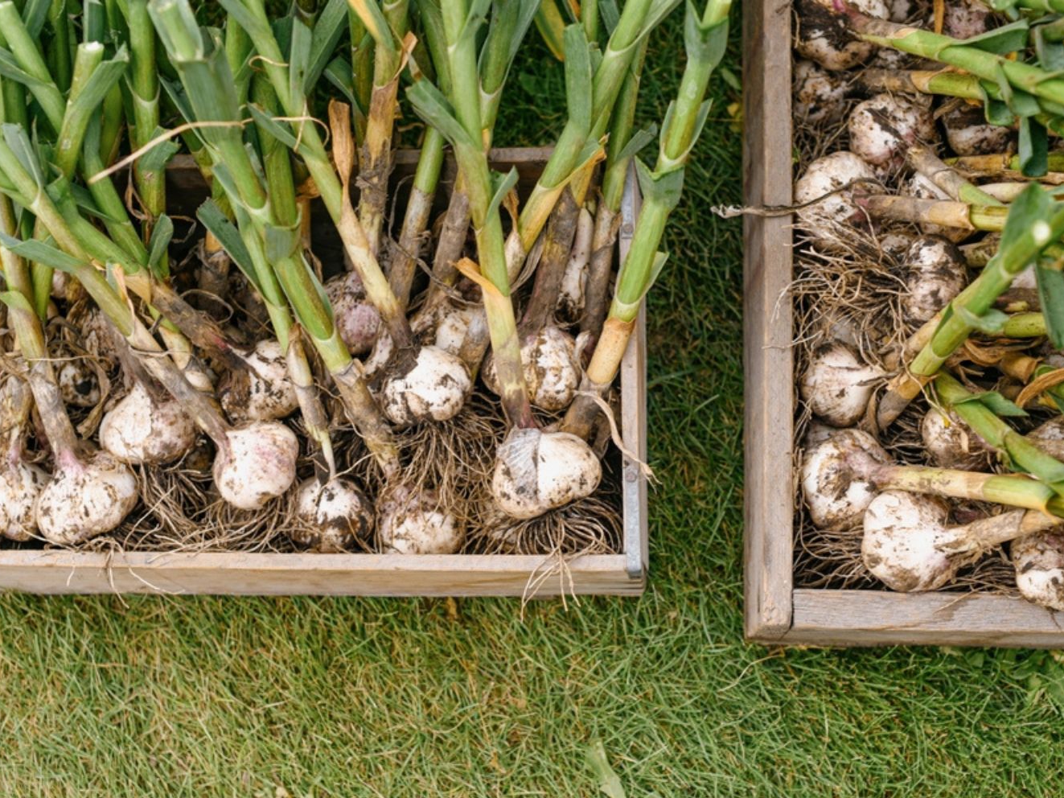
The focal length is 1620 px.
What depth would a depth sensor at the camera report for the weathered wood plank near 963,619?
919 mm
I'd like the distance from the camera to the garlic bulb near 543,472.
905 mm
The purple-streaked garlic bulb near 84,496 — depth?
937 mm
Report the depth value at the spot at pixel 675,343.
1093 mm
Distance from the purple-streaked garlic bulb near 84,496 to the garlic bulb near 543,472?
268 mm
